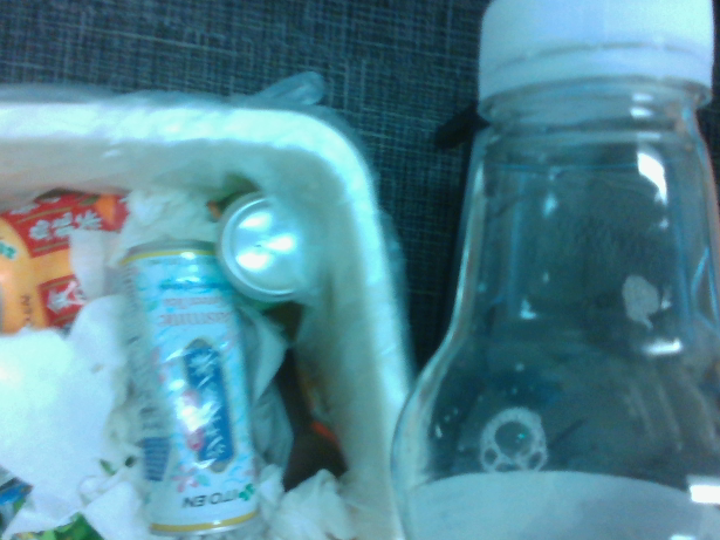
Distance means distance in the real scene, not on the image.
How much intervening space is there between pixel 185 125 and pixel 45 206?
0.370 feet

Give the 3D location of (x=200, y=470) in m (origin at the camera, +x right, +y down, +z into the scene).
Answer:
(-0.076, 0.096, 0.342)

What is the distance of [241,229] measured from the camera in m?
0.358

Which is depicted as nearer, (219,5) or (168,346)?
(168,346)

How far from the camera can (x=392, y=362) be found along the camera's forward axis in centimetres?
32.0

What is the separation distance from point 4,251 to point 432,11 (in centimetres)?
32.5

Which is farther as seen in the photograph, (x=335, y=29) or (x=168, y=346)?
(x=335, y=29)

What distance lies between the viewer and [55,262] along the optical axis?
0.379 metres

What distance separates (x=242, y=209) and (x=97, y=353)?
109 millimetres

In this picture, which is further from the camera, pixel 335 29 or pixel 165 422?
pixel 335 29

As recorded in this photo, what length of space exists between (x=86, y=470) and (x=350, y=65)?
1.007 feet

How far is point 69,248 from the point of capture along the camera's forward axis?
0.381 metres

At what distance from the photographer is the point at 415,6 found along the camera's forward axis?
505mm

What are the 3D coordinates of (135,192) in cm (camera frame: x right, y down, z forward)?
(-12.2, -4.2, 38.6)

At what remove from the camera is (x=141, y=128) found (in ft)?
1.047

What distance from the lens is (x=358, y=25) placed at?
19.52 inches

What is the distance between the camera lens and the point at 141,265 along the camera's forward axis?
1.164ft

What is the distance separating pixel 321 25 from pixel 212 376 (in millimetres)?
265

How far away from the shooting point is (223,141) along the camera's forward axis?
32.5cm

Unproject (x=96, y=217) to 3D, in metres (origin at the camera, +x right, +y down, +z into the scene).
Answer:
(-0.143, -0.029, 0.386)

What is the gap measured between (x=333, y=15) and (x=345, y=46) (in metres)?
0.022
